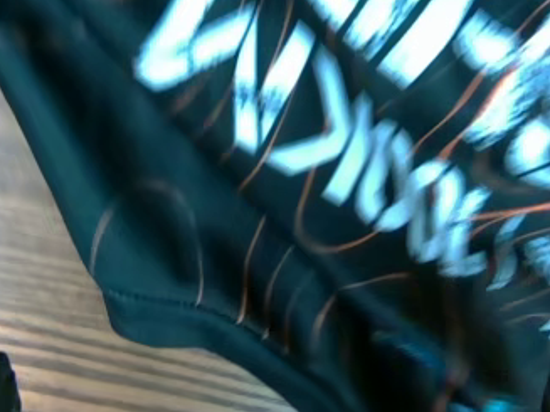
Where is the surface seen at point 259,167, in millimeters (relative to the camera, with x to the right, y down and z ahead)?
(-4, -11, 158)

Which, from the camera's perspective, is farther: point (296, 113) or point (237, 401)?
point (237, 401)

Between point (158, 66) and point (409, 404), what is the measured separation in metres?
0.148

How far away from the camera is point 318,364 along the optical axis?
18.4cm

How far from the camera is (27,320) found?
15.2 cm

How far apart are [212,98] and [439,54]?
7.1cm

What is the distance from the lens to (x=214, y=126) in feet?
0.494

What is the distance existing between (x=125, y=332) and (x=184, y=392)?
0.098 ft

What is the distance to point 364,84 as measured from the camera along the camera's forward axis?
16.0 cm

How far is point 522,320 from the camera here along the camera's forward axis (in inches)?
8.20

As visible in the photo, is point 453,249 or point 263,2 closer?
point 263,2

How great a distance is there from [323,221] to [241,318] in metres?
0.040

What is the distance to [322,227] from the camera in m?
0.170

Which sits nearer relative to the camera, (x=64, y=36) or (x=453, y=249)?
(x=64, y=36)

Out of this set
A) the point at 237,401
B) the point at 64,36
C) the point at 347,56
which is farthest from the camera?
the point at 237,401

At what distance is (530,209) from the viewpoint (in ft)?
0.635

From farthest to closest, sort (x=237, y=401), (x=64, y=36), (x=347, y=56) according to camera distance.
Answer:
(x=237, y=401)
(x=347, y=56)
(x=64, y=36)

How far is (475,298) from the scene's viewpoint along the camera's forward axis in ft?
0.648

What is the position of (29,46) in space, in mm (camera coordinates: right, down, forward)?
(-59, -39, 131)

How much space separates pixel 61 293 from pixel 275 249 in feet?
0.203

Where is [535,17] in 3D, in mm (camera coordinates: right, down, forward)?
(83, -60, 170)

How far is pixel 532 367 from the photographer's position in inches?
8.58
